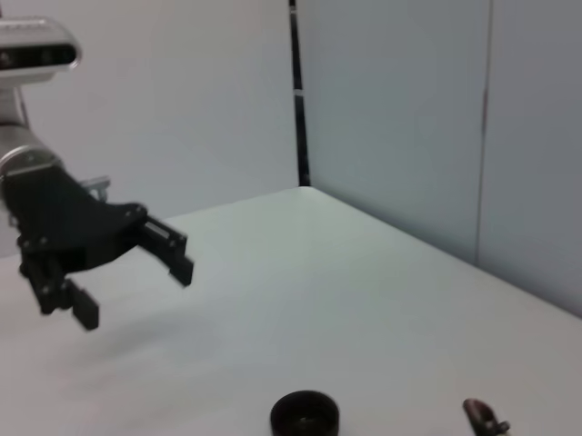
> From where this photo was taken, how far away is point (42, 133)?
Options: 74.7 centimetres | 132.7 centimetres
74.7 centimetres
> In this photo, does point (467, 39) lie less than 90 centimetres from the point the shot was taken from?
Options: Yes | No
Yes
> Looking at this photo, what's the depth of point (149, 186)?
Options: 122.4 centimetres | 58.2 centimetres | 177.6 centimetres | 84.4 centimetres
84.4 centimetres
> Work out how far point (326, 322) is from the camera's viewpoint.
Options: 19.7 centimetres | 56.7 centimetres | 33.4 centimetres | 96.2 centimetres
56.7 centimetres
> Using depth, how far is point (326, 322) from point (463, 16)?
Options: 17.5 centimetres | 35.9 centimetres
35.9 centimetres
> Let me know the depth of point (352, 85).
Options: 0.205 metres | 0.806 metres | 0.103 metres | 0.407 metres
0.806 metres
